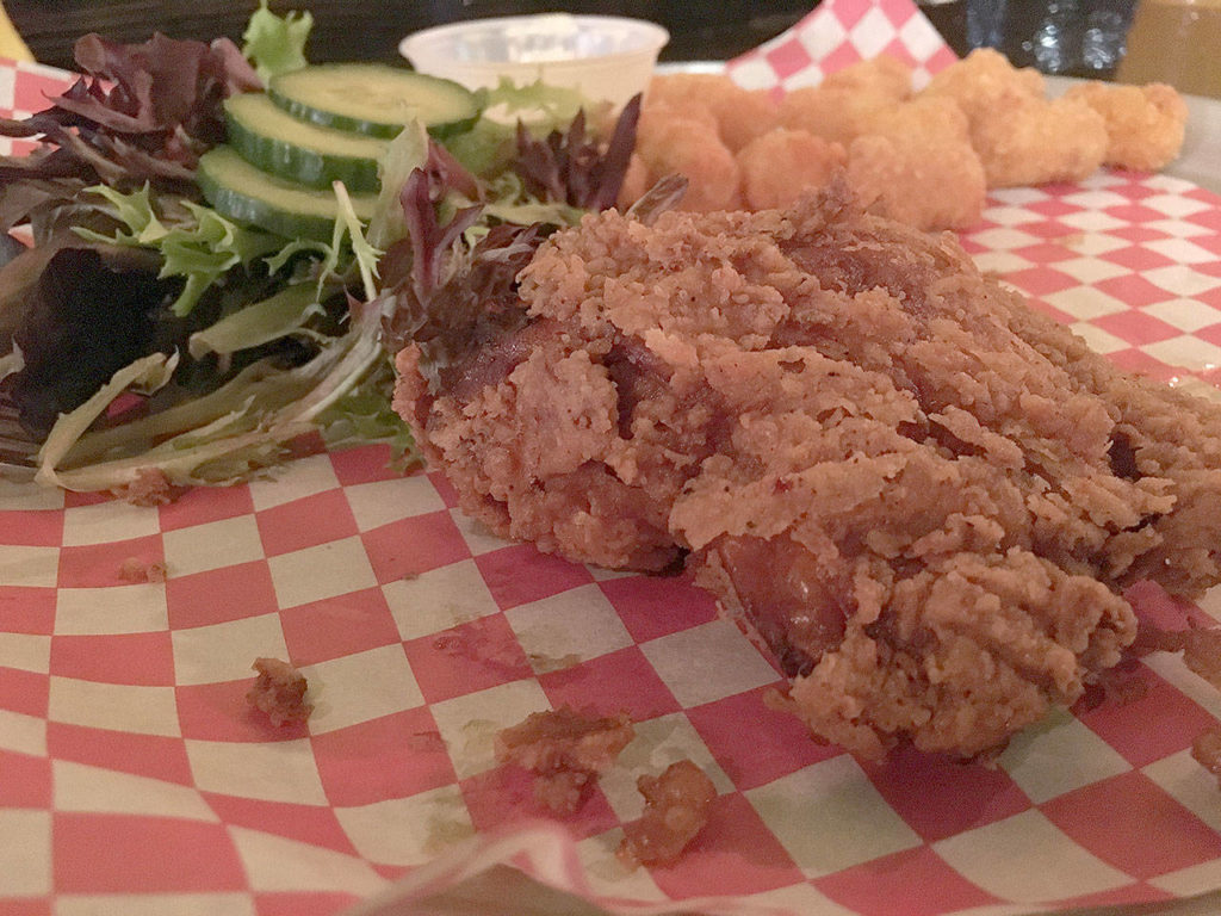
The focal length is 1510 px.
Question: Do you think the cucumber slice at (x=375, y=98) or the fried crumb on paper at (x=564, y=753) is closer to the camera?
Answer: The fried crumb on paper, by the look of it.

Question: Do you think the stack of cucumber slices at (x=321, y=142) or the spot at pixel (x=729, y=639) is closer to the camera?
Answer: The spot at pixel (x=729, y=639), by the look of it.

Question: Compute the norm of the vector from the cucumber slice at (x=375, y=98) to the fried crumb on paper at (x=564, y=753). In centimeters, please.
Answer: The distance is about 17.0 cm.

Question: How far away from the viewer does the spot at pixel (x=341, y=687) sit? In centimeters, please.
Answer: I'd estimate 23.4 cm.

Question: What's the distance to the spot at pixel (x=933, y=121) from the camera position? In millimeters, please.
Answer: Estimated at 390 mm.

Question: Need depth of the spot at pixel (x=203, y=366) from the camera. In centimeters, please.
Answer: Maybe 31.1 cm.

